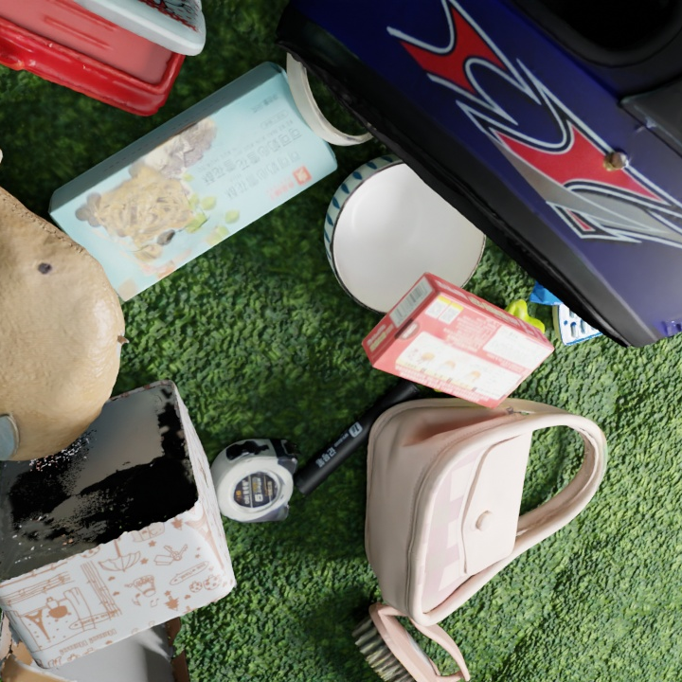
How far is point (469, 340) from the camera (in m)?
0.652
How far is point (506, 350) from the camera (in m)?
0.717
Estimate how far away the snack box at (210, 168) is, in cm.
57.6
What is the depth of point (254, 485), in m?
0.686
